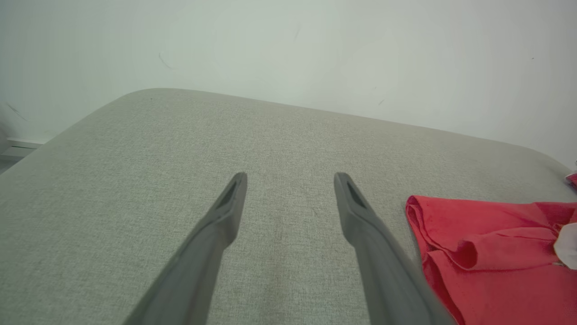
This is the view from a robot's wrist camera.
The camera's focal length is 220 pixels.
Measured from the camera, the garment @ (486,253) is 0.176 m away.
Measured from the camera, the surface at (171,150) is 0.272 m away.
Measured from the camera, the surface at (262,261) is 0.183 m away.
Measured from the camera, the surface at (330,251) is 0.196 m away.
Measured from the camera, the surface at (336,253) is 0.196 m away.
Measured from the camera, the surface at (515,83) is 0.567 m away.
